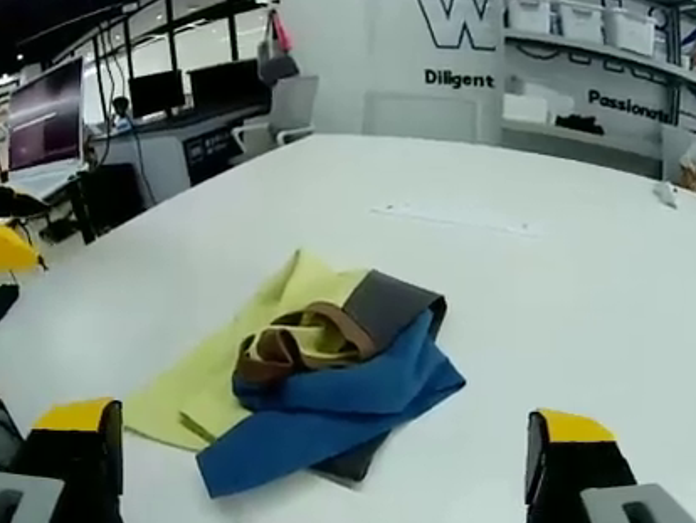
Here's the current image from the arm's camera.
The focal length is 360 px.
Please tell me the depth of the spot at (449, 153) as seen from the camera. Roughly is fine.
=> 36in.
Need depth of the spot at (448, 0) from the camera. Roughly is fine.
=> 80in.
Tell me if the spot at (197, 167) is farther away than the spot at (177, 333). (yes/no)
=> Yes.
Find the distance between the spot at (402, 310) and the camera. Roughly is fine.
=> 12in.
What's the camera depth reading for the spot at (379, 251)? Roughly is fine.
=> 18in.
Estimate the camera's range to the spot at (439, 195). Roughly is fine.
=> 25in.
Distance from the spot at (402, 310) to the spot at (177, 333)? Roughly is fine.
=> 9in.
